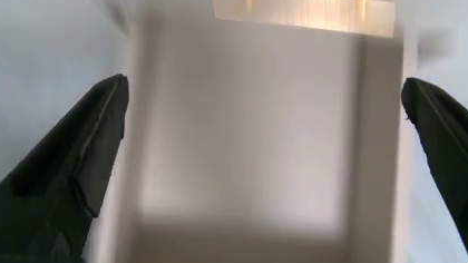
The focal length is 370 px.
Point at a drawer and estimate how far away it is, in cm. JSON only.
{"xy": [254, 153], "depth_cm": 51.0}
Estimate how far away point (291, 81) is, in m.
0.52
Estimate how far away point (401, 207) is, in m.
0.40
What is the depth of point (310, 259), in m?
0.52
